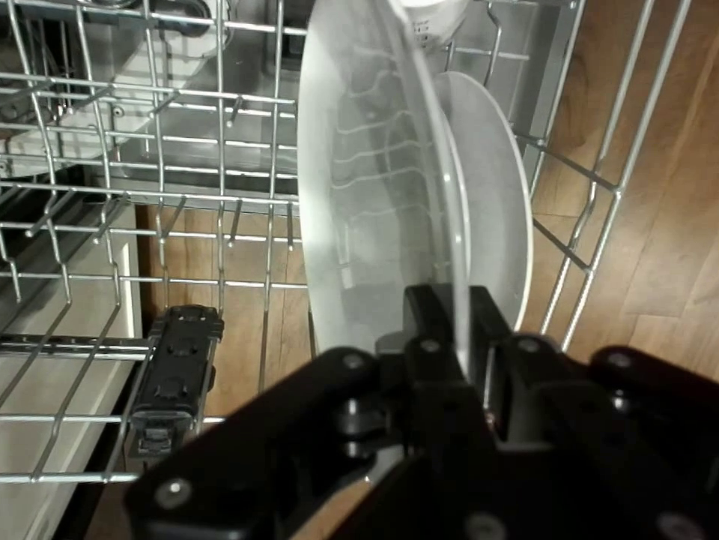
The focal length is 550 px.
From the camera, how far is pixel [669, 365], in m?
0.121 m
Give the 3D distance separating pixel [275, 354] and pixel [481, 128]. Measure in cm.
106.1 cm
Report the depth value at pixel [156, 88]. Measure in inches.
15.2 in
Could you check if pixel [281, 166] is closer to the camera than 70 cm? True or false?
true
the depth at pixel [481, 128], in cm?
30.9 cm
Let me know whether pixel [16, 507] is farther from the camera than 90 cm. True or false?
false
